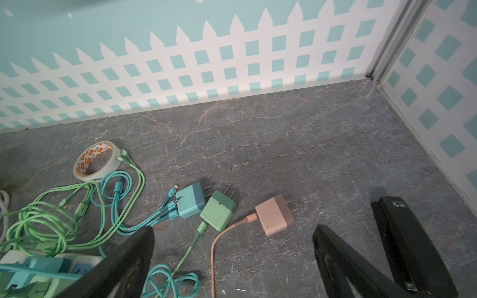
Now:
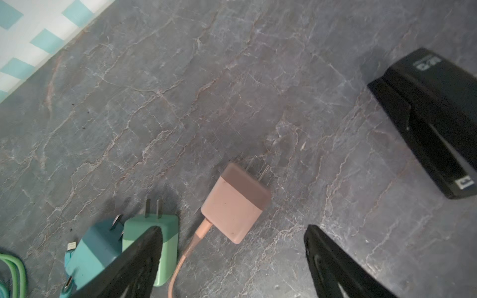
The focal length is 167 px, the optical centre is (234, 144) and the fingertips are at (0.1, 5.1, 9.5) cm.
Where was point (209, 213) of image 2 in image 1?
[259, 210]
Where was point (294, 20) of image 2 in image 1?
[341, 150]
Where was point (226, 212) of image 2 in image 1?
[269, 215]
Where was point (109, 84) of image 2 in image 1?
[233, 127]
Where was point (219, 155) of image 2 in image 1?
[272, 190]
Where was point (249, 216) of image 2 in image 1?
[280, 224]
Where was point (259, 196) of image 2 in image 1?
[289, 220]
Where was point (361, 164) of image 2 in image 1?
[352, 242]
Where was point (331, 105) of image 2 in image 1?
[346, 201]
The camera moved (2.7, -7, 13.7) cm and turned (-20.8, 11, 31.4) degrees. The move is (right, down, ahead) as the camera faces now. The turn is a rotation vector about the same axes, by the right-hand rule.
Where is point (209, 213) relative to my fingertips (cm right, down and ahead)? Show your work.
Same point in image 1: (259, 210)
Lens distortion: small
Corrected for the turn = (259, 210) rotated by (20.8, -11, -31.4) degrees = (240, 136)
Shift in y = 136 − 213 = -77 px
Pixels from centre = 136 − 144 = -8 px
Depth = (focal length × move down − pixels from centre × move ahead) ÷ shift = (167 × (-7) − (-8) × 13.7) ÷ (-77) = (-1169 − (-109.6)) ÷ (-77) = -1059.4 ÷ (-77) = 13.8 cm
Right of the camera ≈ -2.1 cm
Down from the camera ≈ 5.3 cm
From the fingertips = (right, down, depth) − fingertips = (-2.1, 5.3, 13.8) − (0.1, 5.1, 9.5) = (-2.2, 0.2, 4.3) cm
Between the fingers? no
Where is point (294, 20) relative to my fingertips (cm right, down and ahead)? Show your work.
Same point in image 1: (341, 150)
Lens distortion: small, but non-square pixels can throw off triangulation
Depth by eye ≈ 17.1 cm
Right of the camera ≈ 6.2 cm
Down from the camera ≈ -11.8 cm
From the fingertips = (right, down, depth) − fingertips = (6.2, -11.8, 17.1) − (0.1, 5.1, 9.5) = (6.1, -16.9, 7.6) cm
Between the fingers? no
